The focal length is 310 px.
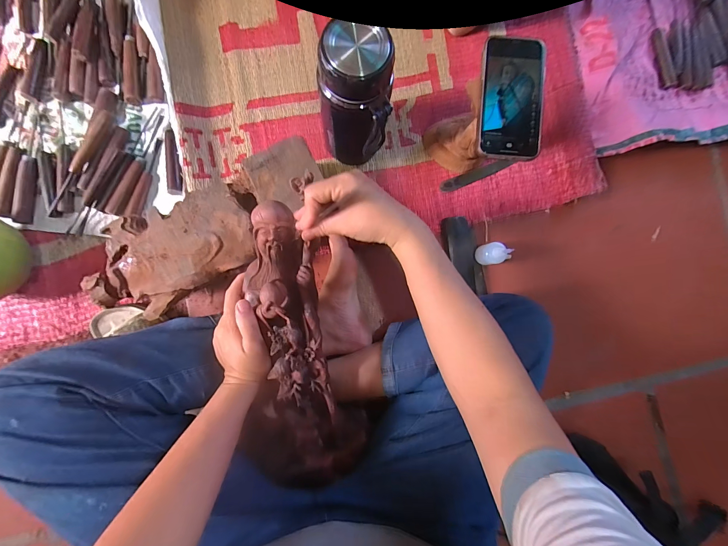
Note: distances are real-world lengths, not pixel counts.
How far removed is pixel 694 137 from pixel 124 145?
97.3 cm

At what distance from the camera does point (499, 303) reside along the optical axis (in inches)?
16.61

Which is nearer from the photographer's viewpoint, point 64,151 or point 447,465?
point 447,465

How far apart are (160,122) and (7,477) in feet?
1.643

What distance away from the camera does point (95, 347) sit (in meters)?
0.353

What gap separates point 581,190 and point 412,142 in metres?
0.310

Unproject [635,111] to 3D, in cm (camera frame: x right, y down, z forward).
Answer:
(48.6, -28.9, 55.2)

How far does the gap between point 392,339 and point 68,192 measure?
1.862 feet

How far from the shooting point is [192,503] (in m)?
0.276

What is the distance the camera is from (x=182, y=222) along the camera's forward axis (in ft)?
1.430

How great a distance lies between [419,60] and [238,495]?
72.8 centimetres

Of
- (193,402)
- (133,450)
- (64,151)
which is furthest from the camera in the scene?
(64,151)

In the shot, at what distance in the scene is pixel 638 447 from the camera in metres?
0.531

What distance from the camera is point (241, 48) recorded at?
54.2 cm

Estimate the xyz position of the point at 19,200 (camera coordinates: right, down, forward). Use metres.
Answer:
(-0.544, -0.114, 0.485)

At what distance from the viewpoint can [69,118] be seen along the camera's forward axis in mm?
503

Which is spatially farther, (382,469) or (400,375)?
(400,375)

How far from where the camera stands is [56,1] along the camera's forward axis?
504 mm

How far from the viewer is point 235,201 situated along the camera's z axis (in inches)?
17.33

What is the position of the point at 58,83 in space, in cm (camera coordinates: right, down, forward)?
(-49.2, -30.5, 49.6)

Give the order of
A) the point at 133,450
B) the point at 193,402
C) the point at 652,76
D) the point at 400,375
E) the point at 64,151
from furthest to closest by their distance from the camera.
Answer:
1. the point at 652,76
2. the point at 64,151
3. the point at 400,375
4. the point at 193,402
5. the point at 133,450

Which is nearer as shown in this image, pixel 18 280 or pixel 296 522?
pixel 296 522

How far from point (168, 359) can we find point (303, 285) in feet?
0.608
